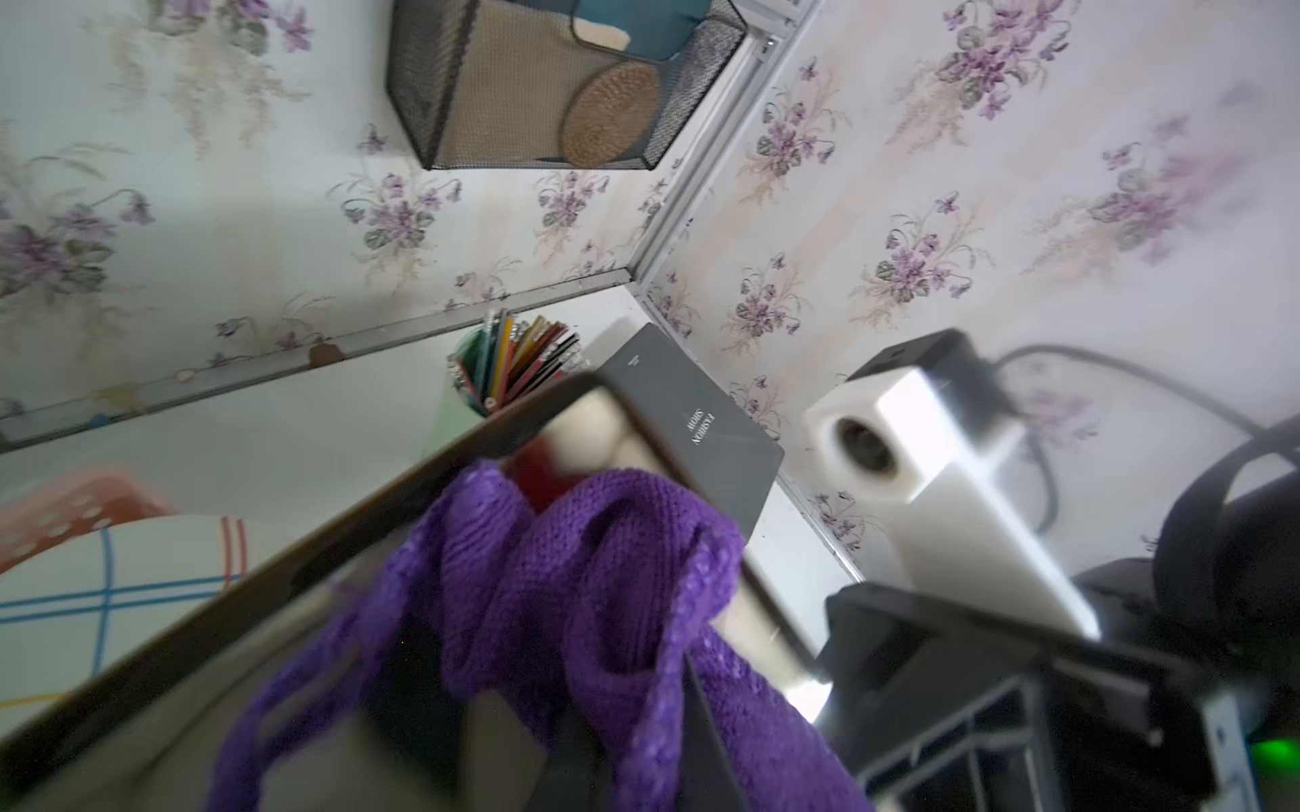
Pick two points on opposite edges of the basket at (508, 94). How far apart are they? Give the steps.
True span ≈ 28.4 cm
Edges: (386, 84), (712, 84)
Span in pixels = 712 - 386 = 326 px
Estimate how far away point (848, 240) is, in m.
0.630
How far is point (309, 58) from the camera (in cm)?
31.2
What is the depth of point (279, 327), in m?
0.442
